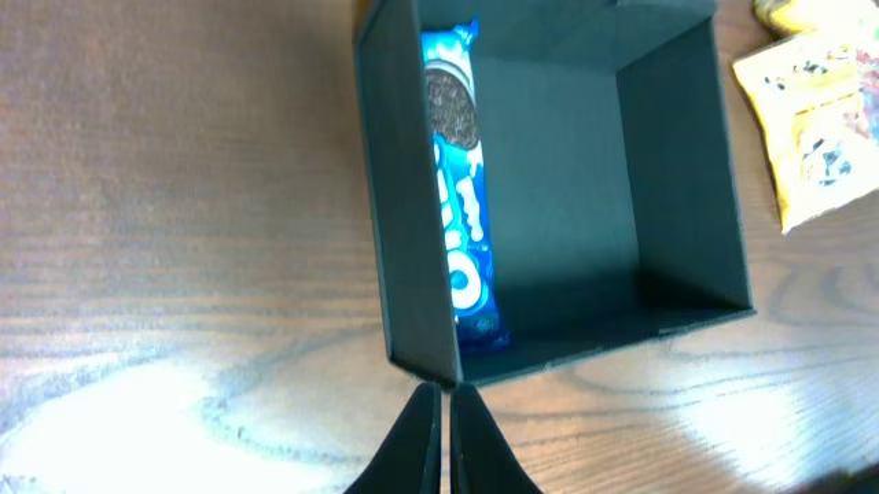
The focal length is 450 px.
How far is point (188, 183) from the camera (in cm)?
21.3
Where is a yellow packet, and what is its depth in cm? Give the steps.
Pixel: (798, 77)
Endpoints: (789, 40), (839, 206)
Size in the image = √((839 - 789)² + (206 - 40)²) = 173 px
Physical size ≈ 15.4 cm
Depth = focal length × physical size / size in the image = 450 × 15.4 / 173 = 40.1 cm
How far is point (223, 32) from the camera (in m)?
0.224
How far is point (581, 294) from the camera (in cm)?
30.6
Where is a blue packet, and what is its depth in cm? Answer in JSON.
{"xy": [484, 335], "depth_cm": 23.1}
